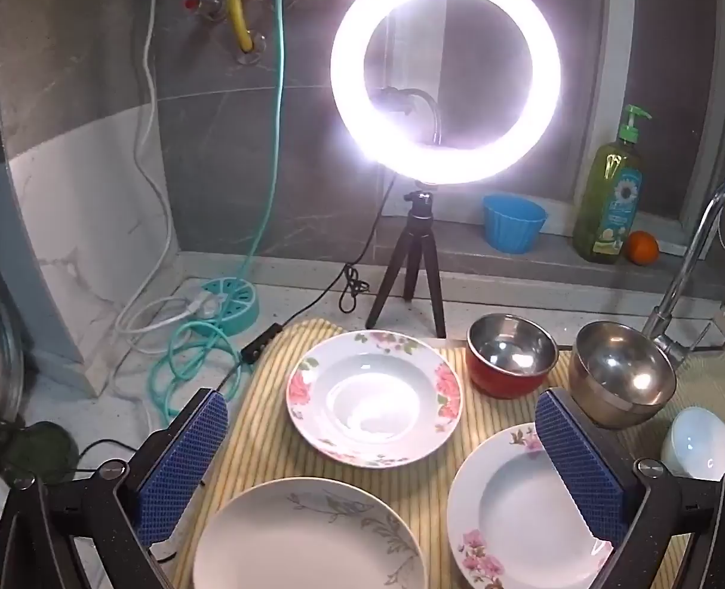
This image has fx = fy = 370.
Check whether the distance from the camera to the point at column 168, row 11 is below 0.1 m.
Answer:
No
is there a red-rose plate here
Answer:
Yes
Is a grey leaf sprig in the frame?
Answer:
Yes
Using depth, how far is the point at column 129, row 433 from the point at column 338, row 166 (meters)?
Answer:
0.454
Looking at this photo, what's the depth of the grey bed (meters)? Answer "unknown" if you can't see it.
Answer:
unknown
